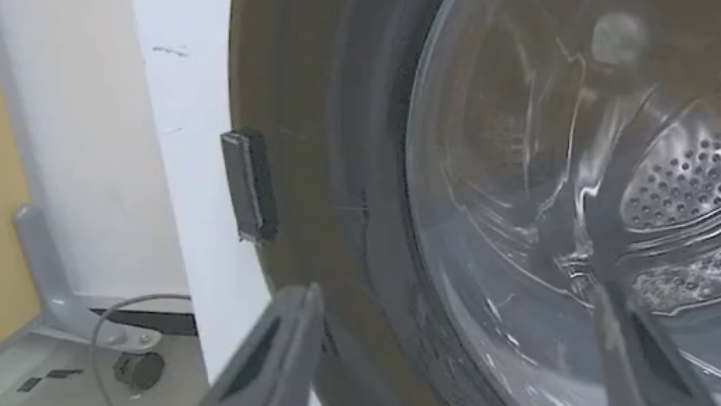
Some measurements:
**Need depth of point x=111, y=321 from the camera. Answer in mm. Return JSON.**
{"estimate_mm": 1137}

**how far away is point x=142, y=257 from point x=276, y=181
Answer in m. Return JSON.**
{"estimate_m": 0.797}

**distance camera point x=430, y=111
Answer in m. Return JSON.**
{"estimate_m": 0.376}

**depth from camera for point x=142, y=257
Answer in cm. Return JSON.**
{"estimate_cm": 111.3}

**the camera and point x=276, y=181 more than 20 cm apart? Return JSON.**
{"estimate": true}

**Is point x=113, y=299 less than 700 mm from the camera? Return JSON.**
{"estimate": false}

